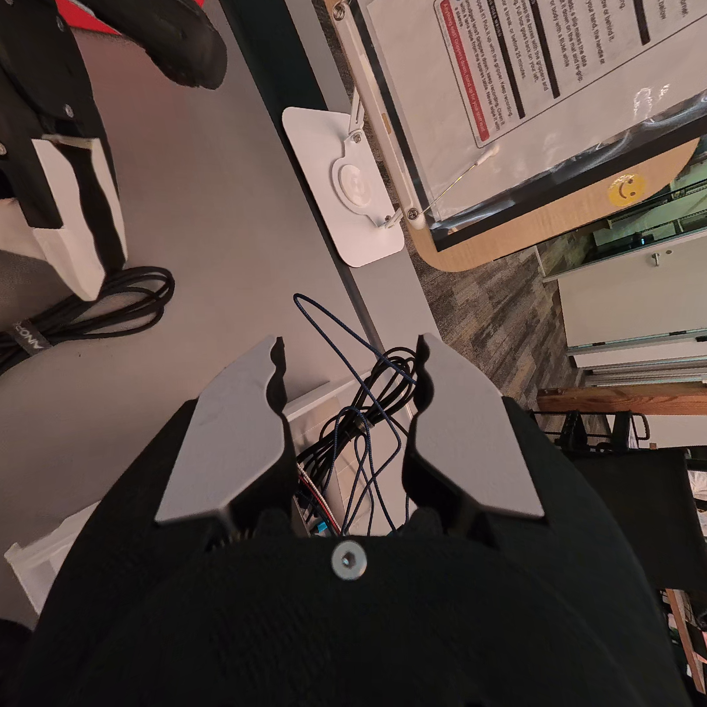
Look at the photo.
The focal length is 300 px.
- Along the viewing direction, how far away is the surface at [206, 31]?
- 141 millimeters.
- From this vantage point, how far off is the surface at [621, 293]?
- It's 3196 millimeters away.
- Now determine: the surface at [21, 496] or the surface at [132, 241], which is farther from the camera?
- Farther: the surface at [132, 241]
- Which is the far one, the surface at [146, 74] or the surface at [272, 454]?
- I'd go with the surface at [146, 74].
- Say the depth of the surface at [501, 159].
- About 282 millimeters.
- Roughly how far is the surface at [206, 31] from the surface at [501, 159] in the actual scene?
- Roughly 255 millimeters.
